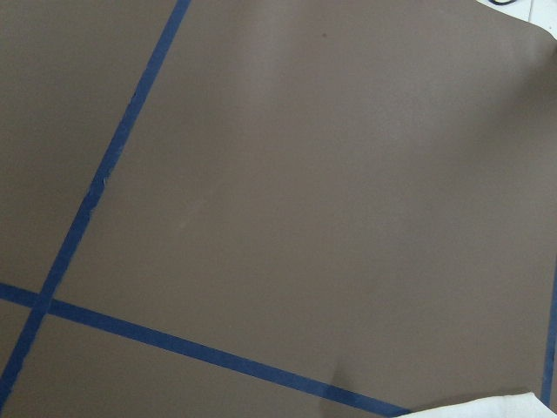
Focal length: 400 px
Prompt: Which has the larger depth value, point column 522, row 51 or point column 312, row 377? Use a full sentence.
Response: Given point column 522, row 51 and point column 312, row 377, the farther one from the lens is point column 522, row 51.

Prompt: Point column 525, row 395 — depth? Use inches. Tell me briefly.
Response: Point column 525, row 395 appears at a camera distance of 13.2in.

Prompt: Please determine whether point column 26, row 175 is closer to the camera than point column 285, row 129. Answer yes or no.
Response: Yes

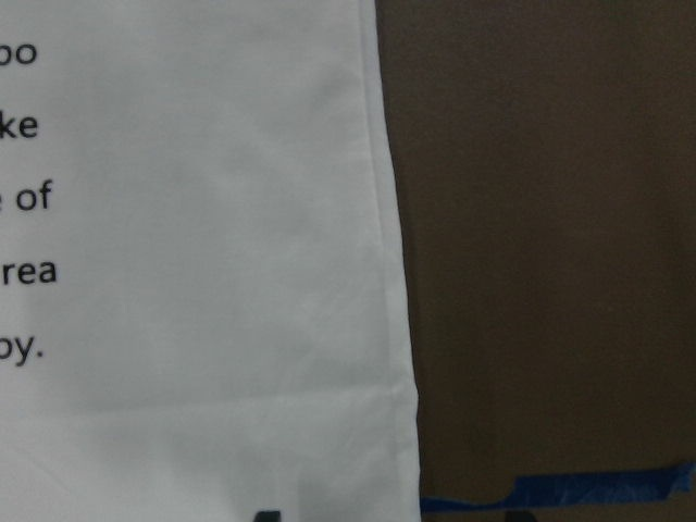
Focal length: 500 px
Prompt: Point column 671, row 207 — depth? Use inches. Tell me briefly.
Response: Point column 671, row 207 appears at a camera distance of 6.2in.

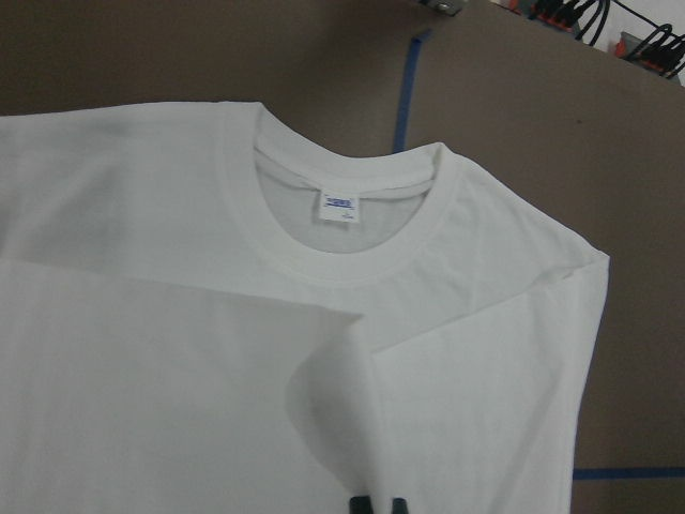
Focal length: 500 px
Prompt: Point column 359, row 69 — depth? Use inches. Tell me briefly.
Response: Point column 359, row 69 appears at a camera distance of 15.2in.

